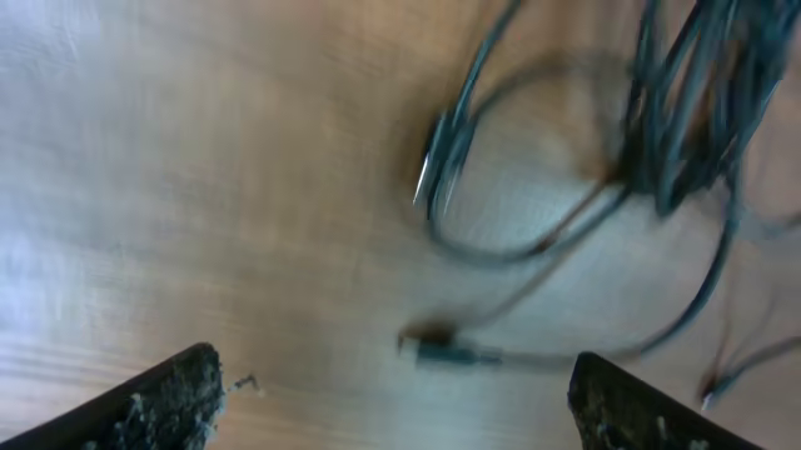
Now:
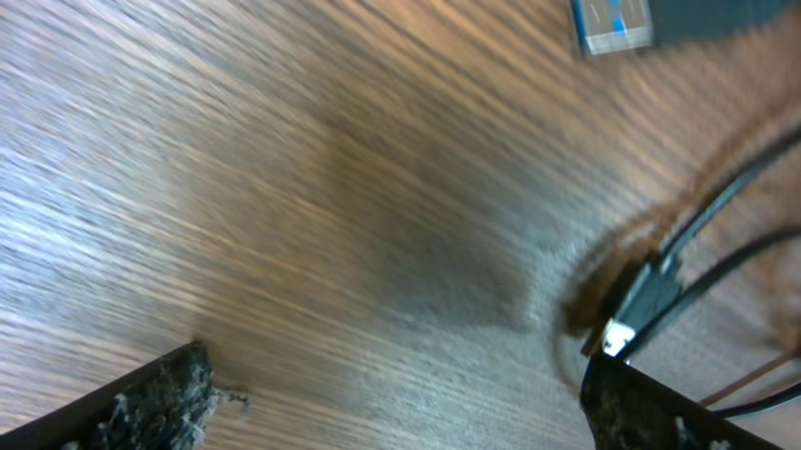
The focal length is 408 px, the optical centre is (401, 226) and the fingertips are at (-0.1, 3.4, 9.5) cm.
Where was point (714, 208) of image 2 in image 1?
[482, 58]
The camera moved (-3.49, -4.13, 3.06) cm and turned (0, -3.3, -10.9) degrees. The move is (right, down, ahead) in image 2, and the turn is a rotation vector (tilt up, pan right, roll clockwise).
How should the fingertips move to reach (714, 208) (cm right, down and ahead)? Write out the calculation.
Same point in image 1: (482, 58)
Lens distortion: small
Without the rotation = (482, 58) rotated by (0, 3.3, 10.9) degrees = (538, 76)
Disparity in x = 538 - 714 = -176 px
Pixels from centre = 538 - 401 = 137 px
Depth = (focal length * move right - pixels from centre * move ahead) / disparity = (408 * (-3.49) - 137 * 3.06) / (-176) = (-1423.92 - 419.22) / (-176) = -1843.14 / (-176) = 10.5 cm
Right of the camera = (x - centre x) * depth / focal length = (714 - 401) * 10.5 / 408 = 8.1 cm
Down from the camera = (y - centre y) * depth / focal length = (208 - 226) * 10.5 / 408 = -0.5 cm
Offset = (right, down, depth) - fingertips = (8.1, -0.5, 10.5) - (-0.1, 3.4, 9.5) = (8.2, -3.9, 1.0) cm
If I closed now, would that point be between the fingertips? no
